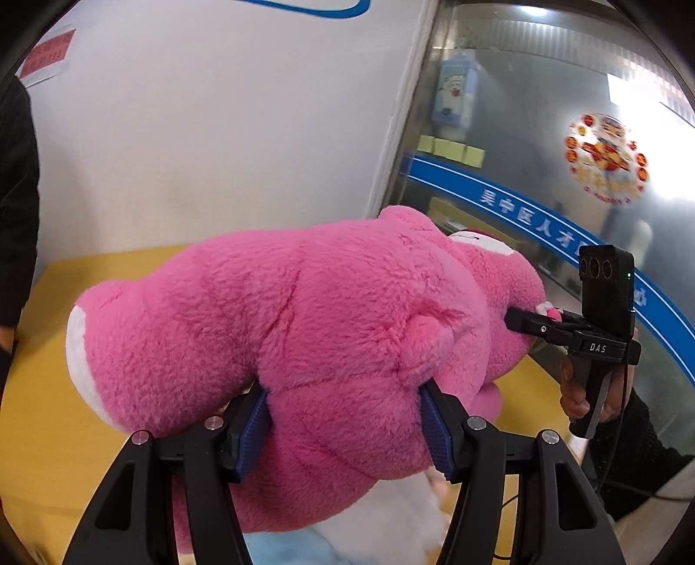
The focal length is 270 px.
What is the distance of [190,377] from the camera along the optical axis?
0.314 ft

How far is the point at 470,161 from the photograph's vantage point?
2.645 feet

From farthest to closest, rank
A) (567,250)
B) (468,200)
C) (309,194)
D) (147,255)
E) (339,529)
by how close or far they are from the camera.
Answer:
(309,194)
(468,200)
(147,255)
(567,250)
(339,529)

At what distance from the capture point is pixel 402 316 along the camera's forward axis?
0.355 ft

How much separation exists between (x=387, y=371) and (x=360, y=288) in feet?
0.115

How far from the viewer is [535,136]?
1.915ft

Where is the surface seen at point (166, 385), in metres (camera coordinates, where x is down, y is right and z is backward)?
(0.036, -0.074, -0.089)

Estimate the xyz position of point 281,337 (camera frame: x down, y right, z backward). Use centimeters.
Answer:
(1.6, -2.6, -10.9)

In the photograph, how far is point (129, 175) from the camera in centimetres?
57.4

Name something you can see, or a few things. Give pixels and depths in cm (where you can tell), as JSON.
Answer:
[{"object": "yellow tabletop", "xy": [52, 391]}, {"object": "large pink plush bear", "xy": [313, 330], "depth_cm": 10.6}]

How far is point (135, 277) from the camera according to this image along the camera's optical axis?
1.968 ft

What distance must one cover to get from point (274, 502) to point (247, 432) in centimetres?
4.9

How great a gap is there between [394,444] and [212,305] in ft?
0.318

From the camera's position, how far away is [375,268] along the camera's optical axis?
0.112 metres

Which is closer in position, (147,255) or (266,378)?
(266,378)

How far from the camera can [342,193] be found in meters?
1.076

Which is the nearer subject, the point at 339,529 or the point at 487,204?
the point at 339,529

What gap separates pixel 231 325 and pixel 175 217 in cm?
88.3
